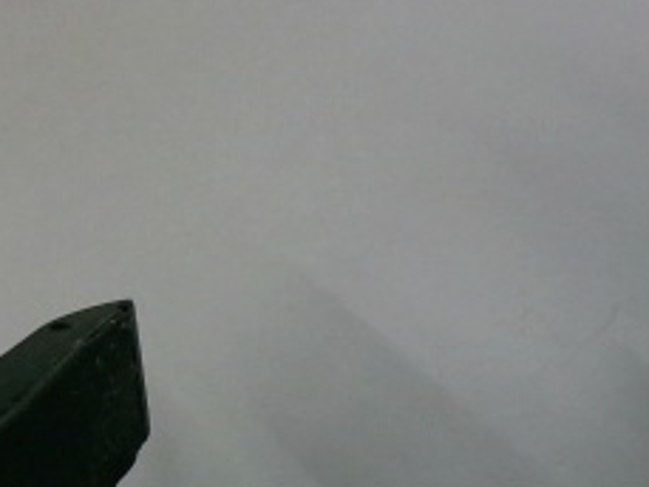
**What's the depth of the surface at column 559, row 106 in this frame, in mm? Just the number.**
144

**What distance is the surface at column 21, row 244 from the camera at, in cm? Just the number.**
16

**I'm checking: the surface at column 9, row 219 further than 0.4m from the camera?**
No.

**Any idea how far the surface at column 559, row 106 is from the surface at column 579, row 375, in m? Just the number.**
0.07

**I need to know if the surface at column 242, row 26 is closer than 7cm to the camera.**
No.

